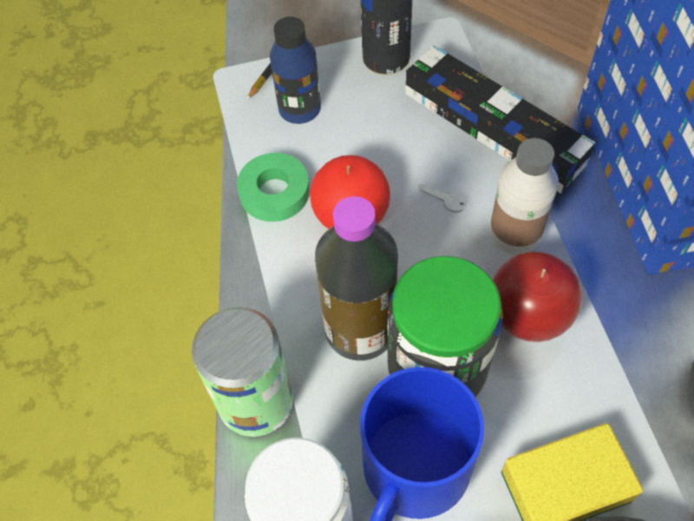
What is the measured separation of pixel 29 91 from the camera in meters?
2.105

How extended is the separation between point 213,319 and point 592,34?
1.689ft

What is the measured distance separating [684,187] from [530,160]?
0.124 meters

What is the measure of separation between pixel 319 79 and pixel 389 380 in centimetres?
40.9

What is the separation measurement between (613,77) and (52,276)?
1401mm

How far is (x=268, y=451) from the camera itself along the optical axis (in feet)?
1.828

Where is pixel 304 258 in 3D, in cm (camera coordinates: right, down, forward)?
(-4.0, -0.2, 80.1)

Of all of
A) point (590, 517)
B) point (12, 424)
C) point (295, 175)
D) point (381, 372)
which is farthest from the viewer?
point (12, 424)

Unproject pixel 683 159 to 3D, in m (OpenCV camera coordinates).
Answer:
(0.270, -0.081, 0.669)

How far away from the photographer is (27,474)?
63.42 inches

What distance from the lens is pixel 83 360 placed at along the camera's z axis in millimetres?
1727

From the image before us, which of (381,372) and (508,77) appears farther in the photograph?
(508,77)

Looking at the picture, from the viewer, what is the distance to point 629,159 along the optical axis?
2.531 feet

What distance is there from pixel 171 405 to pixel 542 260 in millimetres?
1131

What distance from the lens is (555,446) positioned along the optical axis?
2.180 feet

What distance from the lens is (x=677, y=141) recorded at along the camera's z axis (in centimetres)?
67.2

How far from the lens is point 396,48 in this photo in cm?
87.6

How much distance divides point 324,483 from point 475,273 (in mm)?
203

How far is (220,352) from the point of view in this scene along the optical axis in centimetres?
62.1

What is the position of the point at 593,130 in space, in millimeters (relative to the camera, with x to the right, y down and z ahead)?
(250, -132, 845)

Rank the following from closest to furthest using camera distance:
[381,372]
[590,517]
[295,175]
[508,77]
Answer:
1. [590,517]
2. [381,372]
3. [295,175]
4. [508,77]

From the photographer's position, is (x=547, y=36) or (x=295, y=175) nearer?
(x=295, y=175)

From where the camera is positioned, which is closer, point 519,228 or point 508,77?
point 519,228
